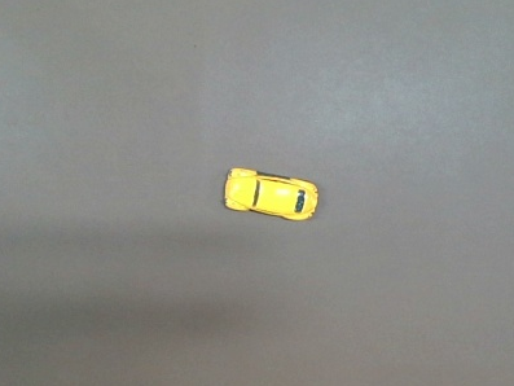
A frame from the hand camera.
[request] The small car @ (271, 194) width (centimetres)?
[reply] about 4.2 centimeters
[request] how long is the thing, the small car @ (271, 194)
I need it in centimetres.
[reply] about 11.0 centimeters
